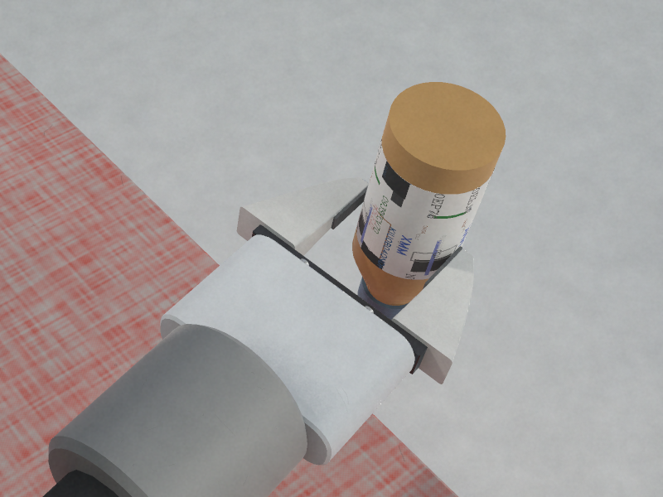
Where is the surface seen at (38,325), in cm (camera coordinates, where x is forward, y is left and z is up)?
(62.4, 16.4, -4.3)

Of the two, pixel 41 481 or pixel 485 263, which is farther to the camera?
pixel 485 263

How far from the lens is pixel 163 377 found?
0.396 metres

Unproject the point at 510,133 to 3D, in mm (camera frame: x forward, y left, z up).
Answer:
(1967, -316, 203)

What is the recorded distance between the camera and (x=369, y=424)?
578 millimetres

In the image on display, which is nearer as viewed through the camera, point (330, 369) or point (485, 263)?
point (330, 369)

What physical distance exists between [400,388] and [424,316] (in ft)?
3.717

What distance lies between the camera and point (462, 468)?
4.883ft

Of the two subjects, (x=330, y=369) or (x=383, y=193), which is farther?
(x=383, y=193)

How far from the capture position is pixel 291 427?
0.406 m

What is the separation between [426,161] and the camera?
437 millimetres

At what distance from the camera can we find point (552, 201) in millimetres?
1847

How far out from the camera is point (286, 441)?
406 mm

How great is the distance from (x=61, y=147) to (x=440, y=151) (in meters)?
0.363

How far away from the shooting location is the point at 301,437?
412 millimetres

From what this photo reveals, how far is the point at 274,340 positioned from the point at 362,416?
45mm

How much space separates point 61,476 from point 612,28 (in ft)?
6.456

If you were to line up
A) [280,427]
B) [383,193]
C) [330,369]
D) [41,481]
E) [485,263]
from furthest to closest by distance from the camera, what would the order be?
1. [485,263]
2. [41,481]
3. [383,193]
4. [330,369]
5. [280,427]

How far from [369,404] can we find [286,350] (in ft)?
0.126

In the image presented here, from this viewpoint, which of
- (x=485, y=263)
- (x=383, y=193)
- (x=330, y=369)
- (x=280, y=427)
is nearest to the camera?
(x=280, y=427)

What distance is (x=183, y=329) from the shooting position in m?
0.419

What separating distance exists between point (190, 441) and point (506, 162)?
1.586 meters

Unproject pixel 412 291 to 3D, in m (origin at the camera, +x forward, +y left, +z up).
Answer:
(0.503, -0.037, -0.020)
